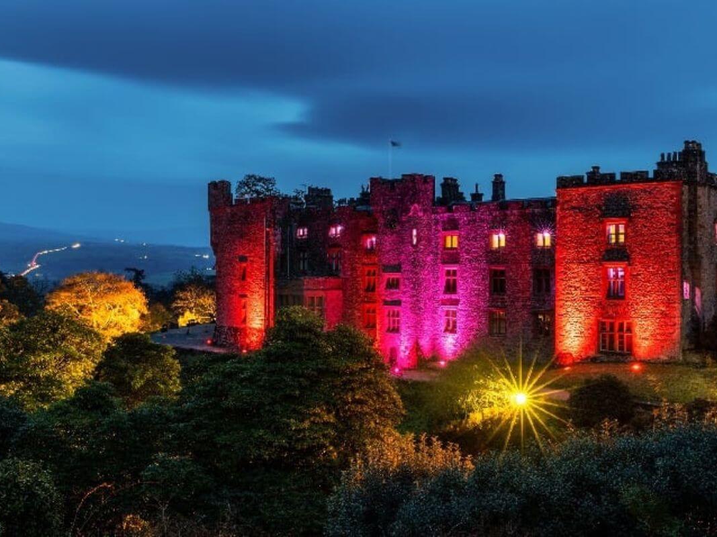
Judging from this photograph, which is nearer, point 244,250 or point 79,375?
point 79,375

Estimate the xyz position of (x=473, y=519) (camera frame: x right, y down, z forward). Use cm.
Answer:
(247, 540, 1671)

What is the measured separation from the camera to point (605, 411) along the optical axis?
97.0ft

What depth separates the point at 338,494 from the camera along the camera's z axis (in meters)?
20.6

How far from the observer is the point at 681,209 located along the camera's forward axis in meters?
35.2

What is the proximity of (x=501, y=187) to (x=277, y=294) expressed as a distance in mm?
15774

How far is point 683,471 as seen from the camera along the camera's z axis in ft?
53.4

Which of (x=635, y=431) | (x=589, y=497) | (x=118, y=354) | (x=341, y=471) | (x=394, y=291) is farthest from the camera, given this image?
(x=394, y=291)

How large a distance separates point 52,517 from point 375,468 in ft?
24.4

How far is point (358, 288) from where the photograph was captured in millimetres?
47825

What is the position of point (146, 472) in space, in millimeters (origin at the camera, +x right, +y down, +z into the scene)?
(-5923, 5709, 21891)

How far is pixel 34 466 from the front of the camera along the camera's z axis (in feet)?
57.4

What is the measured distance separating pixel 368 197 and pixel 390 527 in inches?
1506

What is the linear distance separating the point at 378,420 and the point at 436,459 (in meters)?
5.60

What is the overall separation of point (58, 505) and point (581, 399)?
19.8m

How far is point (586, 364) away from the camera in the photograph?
3695 centimetres

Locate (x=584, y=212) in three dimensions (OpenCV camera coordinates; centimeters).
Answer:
(1097, -273, 3763)

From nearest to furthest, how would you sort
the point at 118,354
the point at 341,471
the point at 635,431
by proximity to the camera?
1. the point at 341,471
2. the point at 635,431
3. the point at 118,354

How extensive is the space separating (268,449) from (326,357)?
3776 mm

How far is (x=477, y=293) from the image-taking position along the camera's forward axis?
4299cm

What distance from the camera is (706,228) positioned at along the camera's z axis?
37127 millimetres

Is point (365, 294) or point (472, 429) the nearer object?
point (472, 429)

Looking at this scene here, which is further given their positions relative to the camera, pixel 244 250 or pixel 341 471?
pixel 244 250
